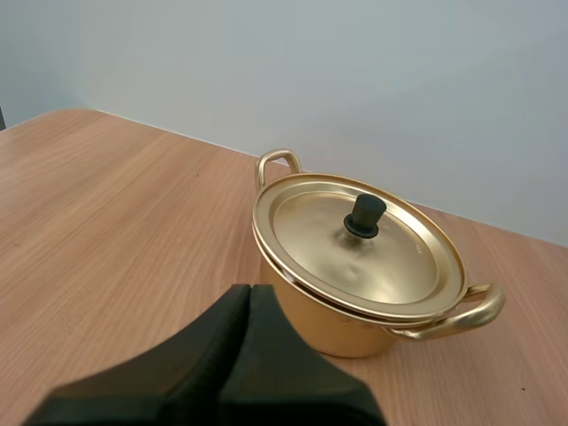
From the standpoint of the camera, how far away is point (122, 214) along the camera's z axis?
0.325 metres

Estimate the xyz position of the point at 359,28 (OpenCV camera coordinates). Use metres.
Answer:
(0.078, -0.207, 0.386)

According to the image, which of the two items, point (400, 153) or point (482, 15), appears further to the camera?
point (400, 153)

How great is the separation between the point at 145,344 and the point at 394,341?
6.91 inches

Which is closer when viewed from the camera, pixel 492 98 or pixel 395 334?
pixel 395 334

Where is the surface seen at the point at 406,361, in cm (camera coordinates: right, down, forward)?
(9.1, 11.7, 26.9)

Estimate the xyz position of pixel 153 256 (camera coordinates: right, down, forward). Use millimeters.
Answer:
(-116, 38, 293)

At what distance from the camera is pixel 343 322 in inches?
8.61

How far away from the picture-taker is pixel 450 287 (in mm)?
239

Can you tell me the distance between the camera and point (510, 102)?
16.01 inches

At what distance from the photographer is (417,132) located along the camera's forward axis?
44.3 centimetres

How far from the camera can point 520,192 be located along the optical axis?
18.41 inches

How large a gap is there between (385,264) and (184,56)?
359mm

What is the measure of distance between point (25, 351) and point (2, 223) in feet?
0.428

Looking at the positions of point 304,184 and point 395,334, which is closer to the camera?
point 395,334

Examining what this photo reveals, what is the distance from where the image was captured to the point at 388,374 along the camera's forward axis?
255 millimetres

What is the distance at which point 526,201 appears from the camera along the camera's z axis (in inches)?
18.65

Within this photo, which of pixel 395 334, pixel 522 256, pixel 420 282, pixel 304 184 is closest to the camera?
pixel 395 334

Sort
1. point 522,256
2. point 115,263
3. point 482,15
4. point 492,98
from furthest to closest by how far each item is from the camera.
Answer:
1. point 522,256
2. point 492,98
3. point 482,15
4. point 115,263

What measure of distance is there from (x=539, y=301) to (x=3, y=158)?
0.588 m

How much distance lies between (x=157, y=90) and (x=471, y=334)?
1.520 feet

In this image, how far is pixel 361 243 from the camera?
253 mm

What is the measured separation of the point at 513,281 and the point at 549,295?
0.136 feet
